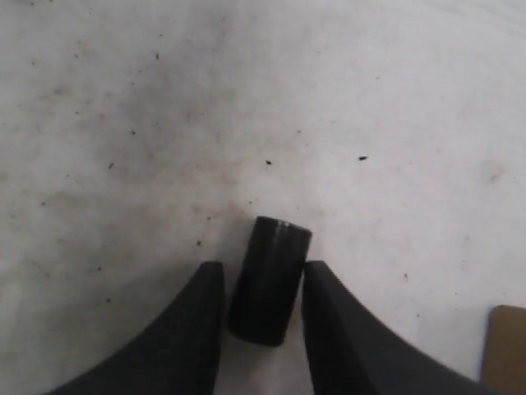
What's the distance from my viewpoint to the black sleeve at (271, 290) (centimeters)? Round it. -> 11 centimeters
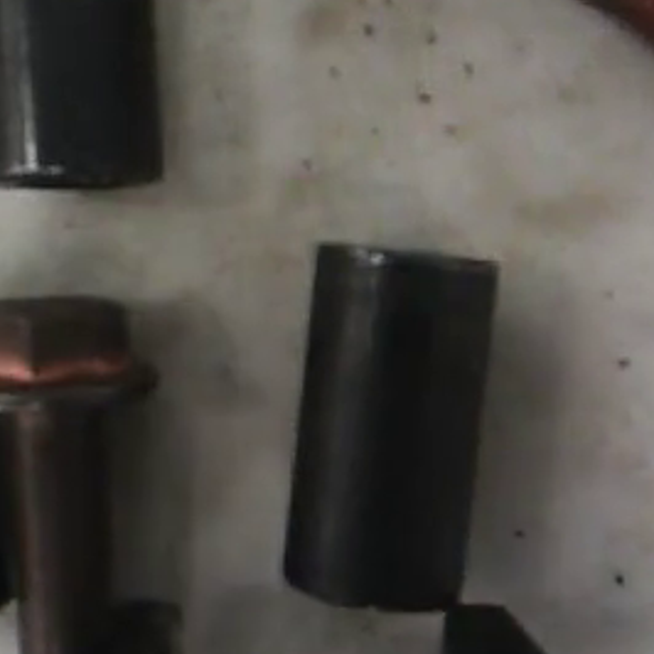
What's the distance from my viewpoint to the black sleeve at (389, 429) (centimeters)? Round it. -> 11 centimeters
